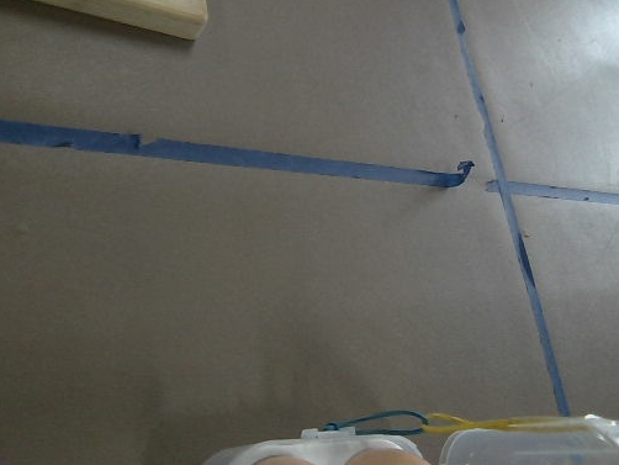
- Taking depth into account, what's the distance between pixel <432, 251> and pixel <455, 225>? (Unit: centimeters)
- It comes to 3.3 cm.
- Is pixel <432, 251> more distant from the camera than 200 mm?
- Yes
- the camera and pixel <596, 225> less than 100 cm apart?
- Yes
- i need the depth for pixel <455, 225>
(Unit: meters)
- Roughly 0.374 m.
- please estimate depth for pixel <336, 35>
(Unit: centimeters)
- It's 36.7 cm away.
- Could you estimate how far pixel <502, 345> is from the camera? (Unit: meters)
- 0.361 m, roughly.
